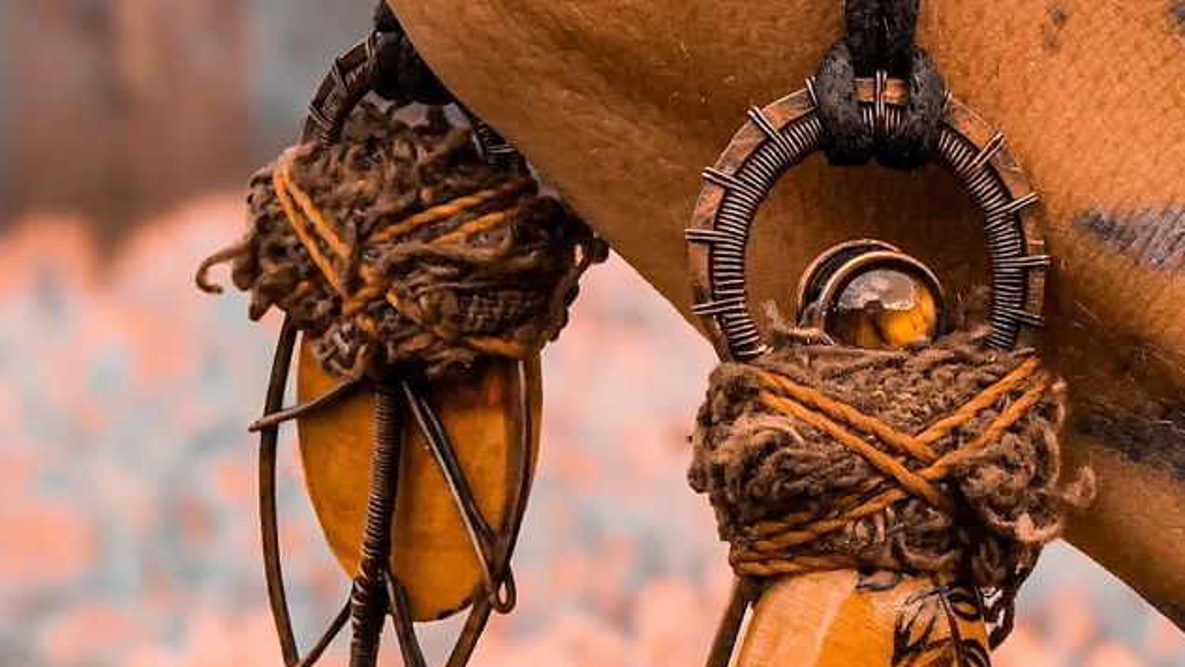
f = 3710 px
What does the brown macrame wrapping at (406, 248) measure lengthwise in centimeters? Format: JSON
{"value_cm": 3.6}
What's the actual width across the copper wire ring loop at (804, 138) in centimeters? Format: JSON
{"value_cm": 2.8}
If I'm looking through this camera, how far away is the brown macrame wrapping at (406, 248) in centimeters? Format: JSON
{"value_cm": 34.7}
